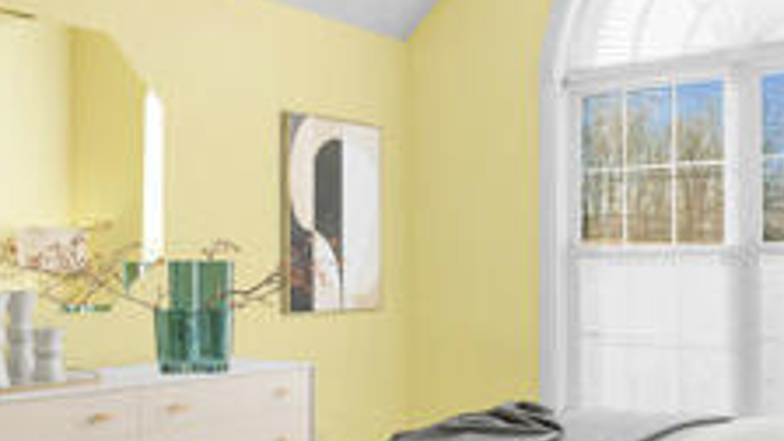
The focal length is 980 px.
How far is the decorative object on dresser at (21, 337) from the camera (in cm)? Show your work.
Opposite edges: (22, 289), (19, 385)
Actual span ≈ 29.1 cm
Span in pixels = √((22 - 19)² + (385 - 289)²) = 96 px
Distance from the camera = focal length · actual span / span in pixels = 980 · 29.1 / 96 = 297.1 cm
